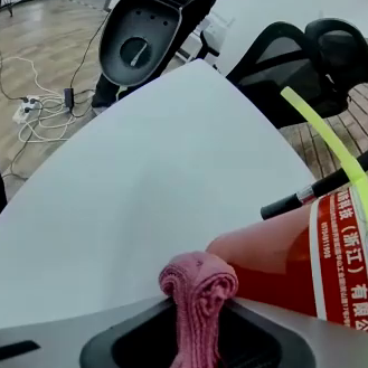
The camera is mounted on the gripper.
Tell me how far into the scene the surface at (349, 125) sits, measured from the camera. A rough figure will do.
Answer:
~57 cm
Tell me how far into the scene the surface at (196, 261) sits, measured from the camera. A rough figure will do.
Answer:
~9 cm
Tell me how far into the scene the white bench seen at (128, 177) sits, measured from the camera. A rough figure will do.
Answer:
~17 cm
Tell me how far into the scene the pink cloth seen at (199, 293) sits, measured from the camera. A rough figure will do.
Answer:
~8 cm
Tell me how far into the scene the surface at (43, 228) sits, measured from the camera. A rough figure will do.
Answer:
~11 cm
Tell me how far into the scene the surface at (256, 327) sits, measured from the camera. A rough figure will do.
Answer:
~5 cm
